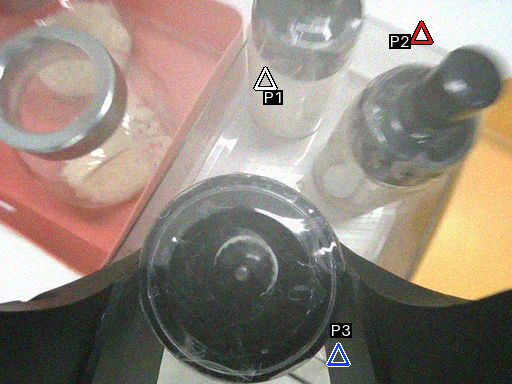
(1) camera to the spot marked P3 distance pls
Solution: 0.10 m.
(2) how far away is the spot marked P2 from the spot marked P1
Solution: 0.19 m.
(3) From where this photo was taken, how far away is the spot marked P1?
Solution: 0.18 m.
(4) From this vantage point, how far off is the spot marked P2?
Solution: 0.28 m.
